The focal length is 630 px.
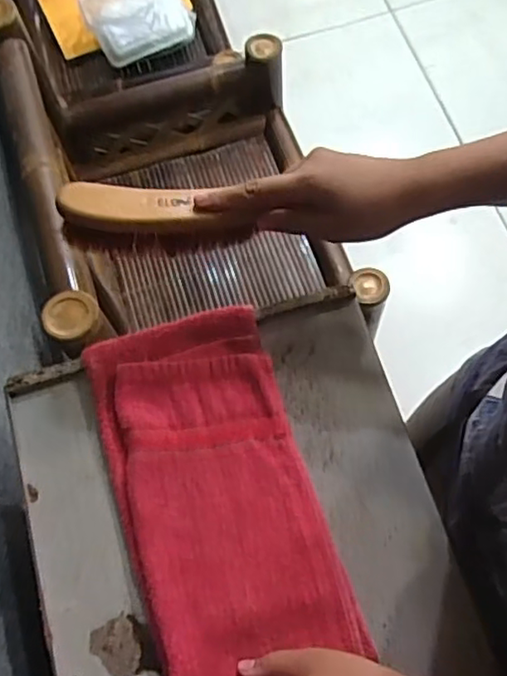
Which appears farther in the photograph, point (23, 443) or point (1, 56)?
point (1, 56)

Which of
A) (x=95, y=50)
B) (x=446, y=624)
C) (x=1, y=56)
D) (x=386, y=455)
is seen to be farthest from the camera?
(x=95, y=50)

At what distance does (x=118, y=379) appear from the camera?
49.3cm

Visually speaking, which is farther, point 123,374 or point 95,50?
point 95,50

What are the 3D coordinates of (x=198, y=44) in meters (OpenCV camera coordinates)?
(-0.108, -0.598, 1.324)

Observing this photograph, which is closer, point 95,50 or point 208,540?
point 208,540

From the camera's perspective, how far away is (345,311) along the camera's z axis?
52.2 centimetres

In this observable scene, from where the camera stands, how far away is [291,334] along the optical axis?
524 millimetres

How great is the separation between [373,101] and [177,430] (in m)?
1.491

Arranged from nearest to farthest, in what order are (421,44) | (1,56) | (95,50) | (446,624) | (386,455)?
(446,624)
(386,455)
(1,56)
(95,50)
(421,44)

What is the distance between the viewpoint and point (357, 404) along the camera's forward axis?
0.499 metres

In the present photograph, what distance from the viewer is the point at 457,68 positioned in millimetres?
1719

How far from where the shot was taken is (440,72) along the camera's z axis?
67.23 inches

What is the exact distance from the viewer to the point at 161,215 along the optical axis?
45.0 centimetres

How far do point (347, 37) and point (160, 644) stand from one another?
1600 mm

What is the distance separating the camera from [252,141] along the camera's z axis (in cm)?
128.5

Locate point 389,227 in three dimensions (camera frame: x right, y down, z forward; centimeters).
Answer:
(9.8, -7.8, 44.9)

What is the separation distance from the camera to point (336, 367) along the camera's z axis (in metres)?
0.512

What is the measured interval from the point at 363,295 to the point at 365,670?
704 millimetres

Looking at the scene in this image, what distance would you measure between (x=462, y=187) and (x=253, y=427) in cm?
23.2

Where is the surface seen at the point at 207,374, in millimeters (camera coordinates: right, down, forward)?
(-36, 30, 499)

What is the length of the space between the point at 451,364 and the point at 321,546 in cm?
113.0

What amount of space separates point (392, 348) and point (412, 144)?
700 mm
